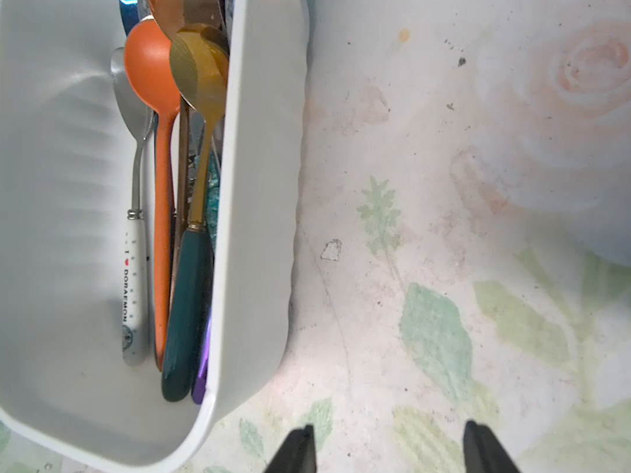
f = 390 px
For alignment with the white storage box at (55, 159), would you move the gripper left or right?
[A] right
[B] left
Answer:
B
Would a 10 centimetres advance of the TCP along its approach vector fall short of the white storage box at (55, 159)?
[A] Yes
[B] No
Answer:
A
